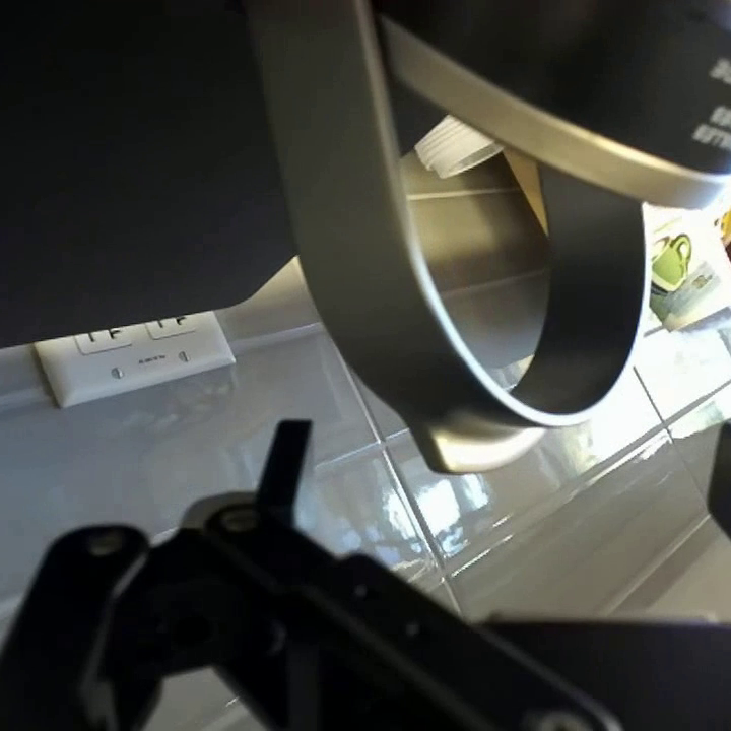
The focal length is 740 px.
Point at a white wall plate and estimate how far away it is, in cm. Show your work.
Position in the image: (110, 361)
Edge pixels: (46, 376), (222, 331)
Apparent span = √((222 - 46)² + (376 - 331)²) = 182 px
True span ≈ 11.5 cm
Distance from the camera = focal length × true span / apparent span = 740 × 11.5 / 182 = 46.8 cm
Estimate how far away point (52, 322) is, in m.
0.287
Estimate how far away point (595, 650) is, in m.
0.090
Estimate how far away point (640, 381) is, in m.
0.846
